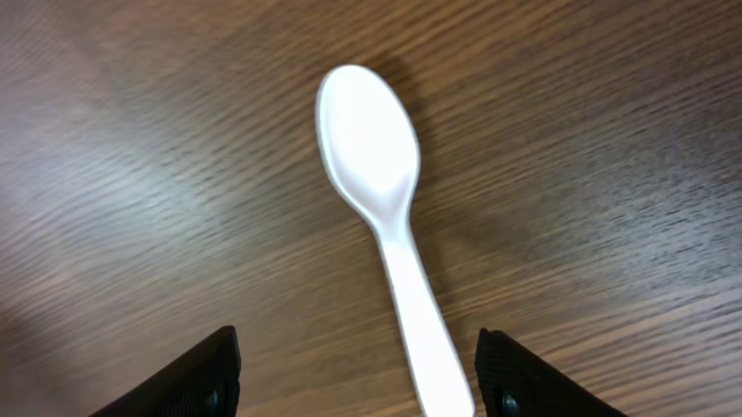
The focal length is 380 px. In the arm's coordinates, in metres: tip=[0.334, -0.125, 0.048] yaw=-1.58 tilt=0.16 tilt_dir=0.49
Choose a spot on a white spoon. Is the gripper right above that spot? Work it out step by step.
White spoon: pixel (369, 150)
Going straight down, the gripper lands at: (378, 260)
Offset right in the image ≈ -0.003 m
Offset up in the image ≈ 0.042 m
Image right, in the arm's axes = (cos(yaw), sin(yaw)) = (cos(-1.58), sin(-1.58)) = (-0.009, -1.000)
Image up, in the arm's axes = (-sin(yaw), cos(yaw)) = (1.000, -0.009)
Move = offset right × image right + offset up × image up = -0.003 × (-0.009, -1.000) + 0.042 × (1.000, -0.009) = (0.042, 0.003) m
Target = tip + move = (0.334, -0.125) + (0.042, 0.003) = (0.376, -0.122) m
Length of the move = √(0.042² + 0.003²) = 0.042 m
Lined up (within 0.02 m)? 0.042 ≥ 0.02, so no
